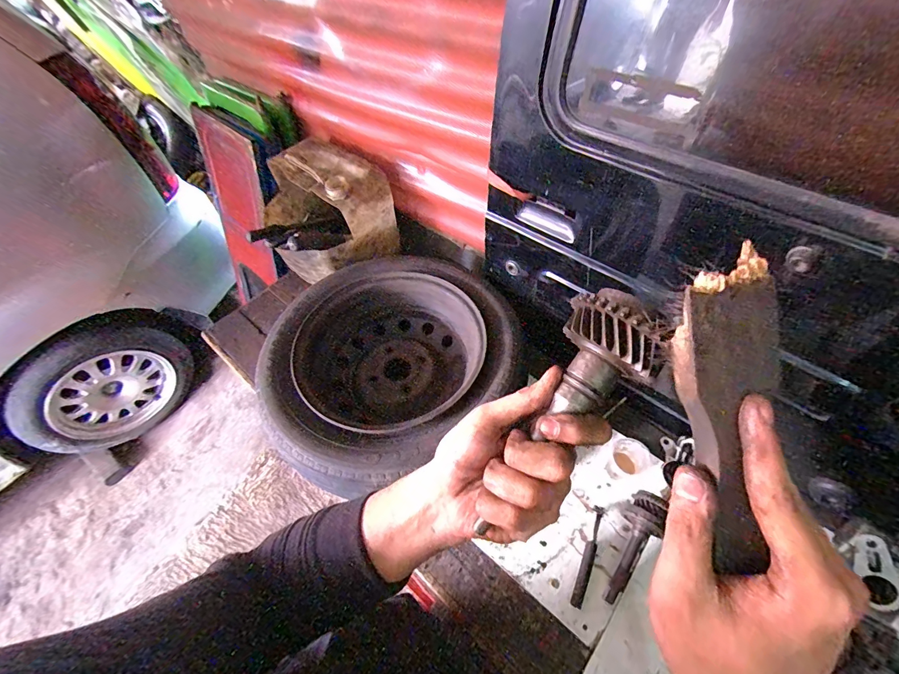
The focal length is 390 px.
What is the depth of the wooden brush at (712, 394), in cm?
19.0
